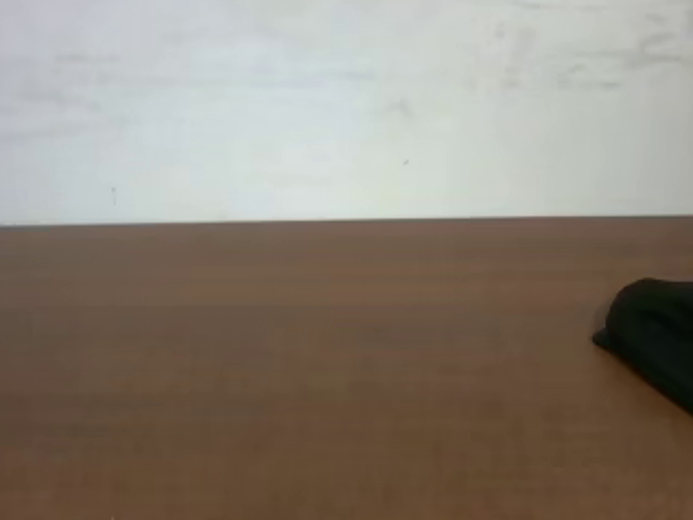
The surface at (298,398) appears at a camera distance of 416 mm.
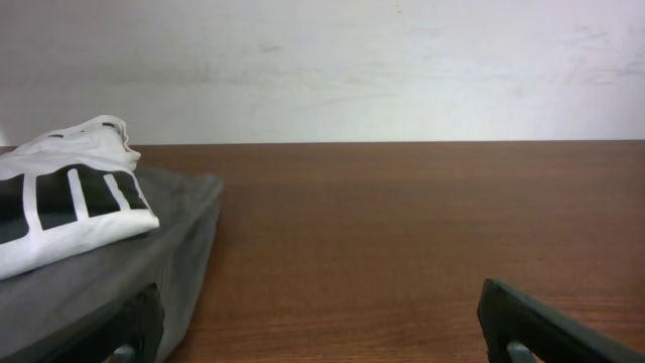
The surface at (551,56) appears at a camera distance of 578 mm.
